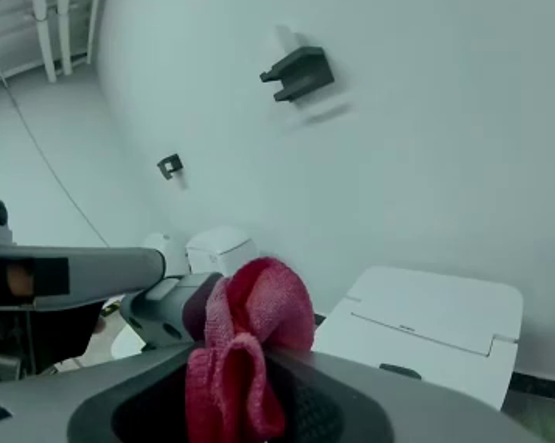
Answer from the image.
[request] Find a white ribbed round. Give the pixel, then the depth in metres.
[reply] Not in the image
